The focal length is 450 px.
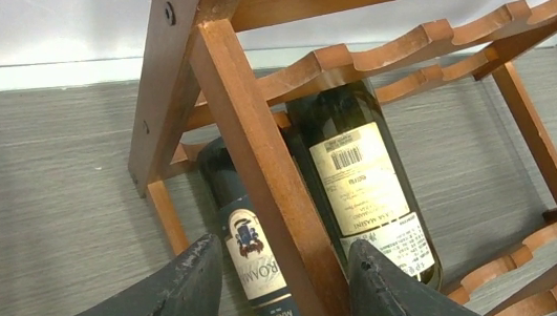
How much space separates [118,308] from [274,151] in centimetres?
7.4

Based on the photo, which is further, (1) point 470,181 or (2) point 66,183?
(1) point 470,181

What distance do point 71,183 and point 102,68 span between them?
0.106m

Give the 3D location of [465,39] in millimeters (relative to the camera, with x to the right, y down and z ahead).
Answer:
(151, -95, 367)

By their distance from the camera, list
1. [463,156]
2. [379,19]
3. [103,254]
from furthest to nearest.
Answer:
[463,156] > [379,19] > [103,254]

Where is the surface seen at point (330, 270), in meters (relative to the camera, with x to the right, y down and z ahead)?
(0.016, 0.035, 0.139)

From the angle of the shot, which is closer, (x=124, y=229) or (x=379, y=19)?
(x=124, y=229)

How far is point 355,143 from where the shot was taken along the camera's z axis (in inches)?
13.93

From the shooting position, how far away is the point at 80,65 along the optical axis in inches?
15.48

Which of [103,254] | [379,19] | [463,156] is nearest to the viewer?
[103,254]

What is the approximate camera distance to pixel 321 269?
0.454 ft

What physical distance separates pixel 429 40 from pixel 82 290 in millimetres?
312

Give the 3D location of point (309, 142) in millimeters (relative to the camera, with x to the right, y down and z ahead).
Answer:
(26, -12, 376)

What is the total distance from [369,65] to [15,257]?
0.952 ft

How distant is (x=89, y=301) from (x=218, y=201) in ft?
0.401

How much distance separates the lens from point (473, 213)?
0.483m

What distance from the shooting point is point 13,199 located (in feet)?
1.107

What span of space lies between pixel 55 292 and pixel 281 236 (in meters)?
0.257

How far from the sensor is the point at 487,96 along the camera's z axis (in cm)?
54.4

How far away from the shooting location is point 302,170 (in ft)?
1.268

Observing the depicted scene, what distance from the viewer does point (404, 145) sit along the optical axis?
0.477 meters

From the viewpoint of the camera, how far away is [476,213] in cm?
48.4

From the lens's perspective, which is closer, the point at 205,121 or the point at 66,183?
the point at 205,121
